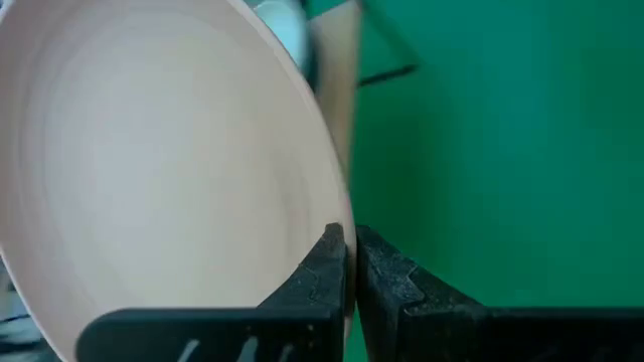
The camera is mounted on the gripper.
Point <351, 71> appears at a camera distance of three hundred twenty millimetres.
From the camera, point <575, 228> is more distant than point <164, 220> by one hundred thirty-six millimetres.
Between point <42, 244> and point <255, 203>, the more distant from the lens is point <42, 244>.
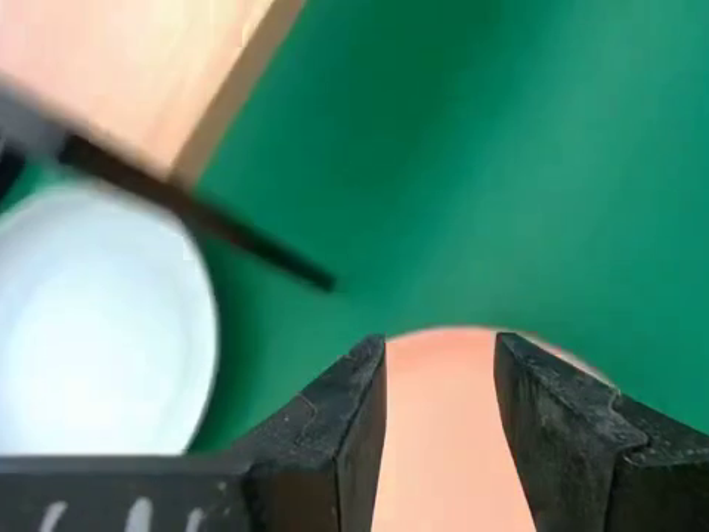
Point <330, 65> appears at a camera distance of three hundred seventeen millimetres.
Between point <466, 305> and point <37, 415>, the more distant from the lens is point <37, 415>.
